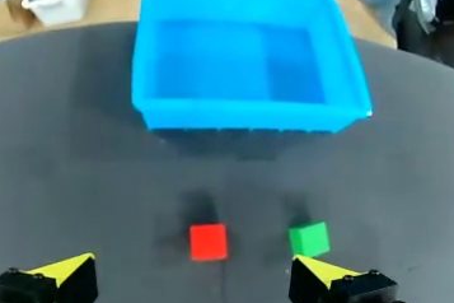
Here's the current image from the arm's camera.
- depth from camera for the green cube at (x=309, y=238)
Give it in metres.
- 0.233m
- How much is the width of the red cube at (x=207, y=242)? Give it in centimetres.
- 3.4cm
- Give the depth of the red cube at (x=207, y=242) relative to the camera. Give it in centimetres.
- 22.8cm
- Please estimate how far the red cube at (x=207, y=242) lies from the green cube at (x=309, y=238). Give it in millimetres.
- 99mm
